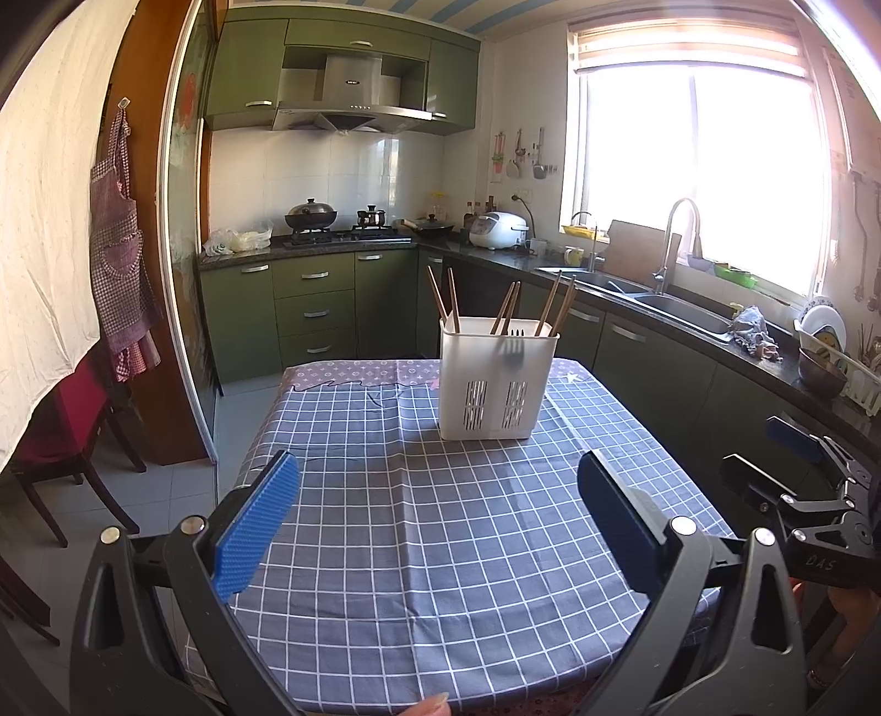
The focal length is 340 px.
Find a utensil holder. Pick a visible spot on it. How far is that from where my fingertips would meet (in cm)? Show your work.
Where the fingertips would meet: pixel (437, 449), depth ≈ 13.1 cm
Utensil holder: pixel (494, 379), depth ≈ 40.5 cm
Ahead = object depth - fingertip depth = 40.5 - 13.1 = 27.4 cm
Right of the fingertips ≈ 6.8 cm
Down from the fingertips ≈ -1.3 cm
Straight-line distance = √(ahead² + right² + down²) = √(27.4² + 6.8² + (-1.3)²) = 28.3 cm
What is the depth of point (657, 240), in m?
1.187
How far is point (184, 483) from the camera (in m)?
1.067
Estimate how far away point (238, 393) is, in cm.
172.5
